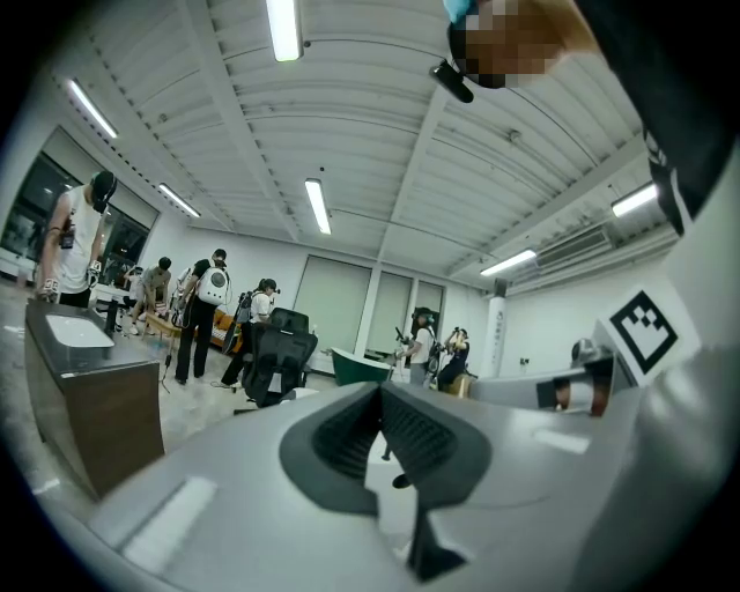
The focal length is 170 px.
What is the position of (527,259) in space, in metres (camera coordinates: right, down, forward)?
(2.831, -0.671, 2.544)

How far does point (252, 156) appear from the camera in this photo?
1449mm

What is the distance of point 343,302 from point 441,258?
228.8 centimetres

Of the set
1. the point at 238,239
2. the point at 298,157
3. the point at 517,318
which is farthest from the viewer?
the point at 238,239

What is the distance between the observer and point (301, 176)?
194.2cm

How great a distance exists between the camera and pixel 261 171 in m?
1.72

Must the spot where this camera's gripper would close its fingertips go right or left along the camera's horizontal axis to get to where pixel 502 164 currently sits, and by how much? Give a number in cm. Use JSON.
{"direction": "right", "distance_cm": 125.7}

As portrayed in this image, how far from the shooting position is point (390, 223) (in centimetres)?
234.8

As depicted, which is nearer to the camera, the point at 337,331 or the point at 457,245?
the point at 457,245

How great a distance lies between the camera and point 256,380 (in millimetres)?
1133

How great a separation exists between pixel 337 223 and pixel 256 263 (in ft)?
7.25

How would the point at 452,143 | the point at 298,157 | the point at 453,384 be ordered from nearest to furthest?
the point at 452,143 → the point at 298,157 → the point at 453,384

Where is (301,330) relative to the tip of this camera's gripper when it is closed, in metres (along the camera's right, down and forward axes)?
(-0.568, 0.211, 1.164)

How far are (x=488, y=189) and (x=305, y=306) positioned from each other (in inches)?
146.95

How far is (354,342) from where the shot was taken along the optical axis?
3639 mm

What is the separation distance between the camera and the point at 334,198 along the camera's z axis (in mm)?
2320

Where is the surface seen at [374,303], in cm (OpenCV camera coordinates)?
(1.0, 16.5, 378.7)

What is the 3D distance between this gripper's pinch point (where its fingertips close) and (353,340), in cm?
367.4

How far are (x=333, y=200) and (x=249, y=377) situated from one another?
245.3 cm

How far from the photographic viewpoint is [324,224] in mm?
2502

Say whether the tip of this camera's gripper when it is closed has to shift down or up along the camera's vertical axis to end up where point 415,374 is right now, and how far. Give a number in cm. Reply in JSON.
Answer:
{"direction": "down", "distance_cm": 91.6}

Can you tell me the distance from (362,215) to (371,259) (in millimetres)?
1648

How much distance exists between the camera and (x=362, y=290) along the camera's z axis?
388.1 cm

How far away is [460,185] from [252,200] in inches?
130.37

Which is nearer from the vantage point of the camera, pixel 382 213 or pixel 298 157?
pixel 298 157

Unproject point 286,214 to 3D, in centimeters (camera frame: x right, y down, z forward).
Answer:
(-152.9, -143.0, 269.3)

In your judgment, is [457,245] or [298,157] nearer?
[298,157]
